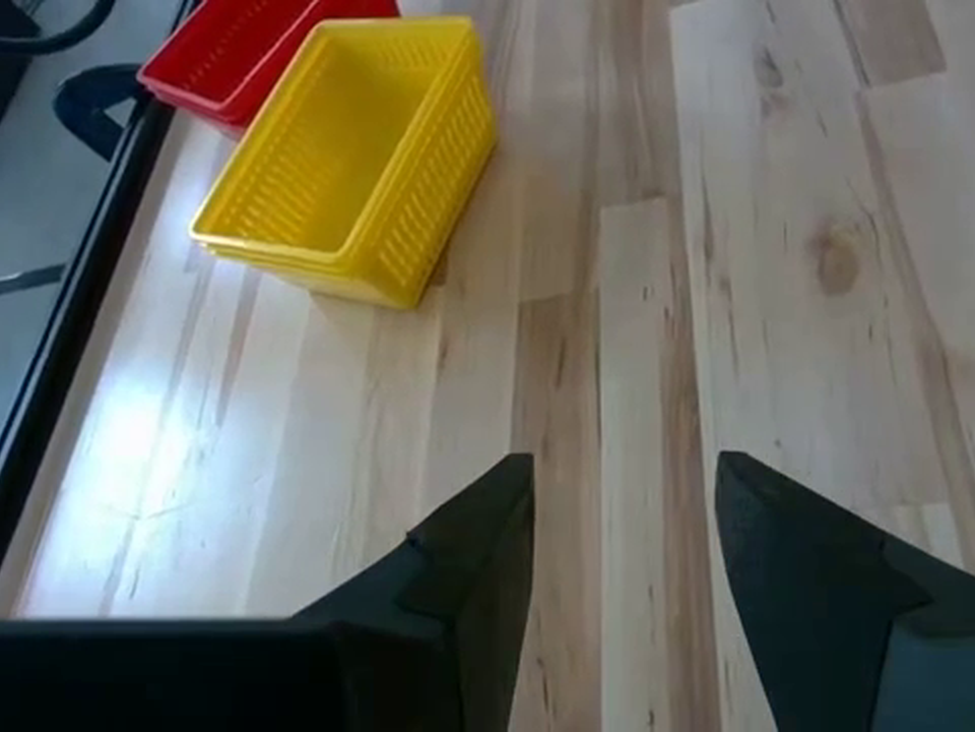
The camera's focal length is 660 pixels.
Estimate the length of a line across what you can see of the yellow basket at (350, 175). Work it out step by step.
Physical span ≈ 12.2 cm
Edges: (269, 100), (467, 197)
Apparent span = sqrt((467 - 269)^2 + (197 - 100)^2) = 220 px
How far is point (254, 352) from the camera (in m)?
0.394
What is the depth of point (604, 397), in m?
0.307
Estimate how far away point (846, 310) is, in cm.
28.7
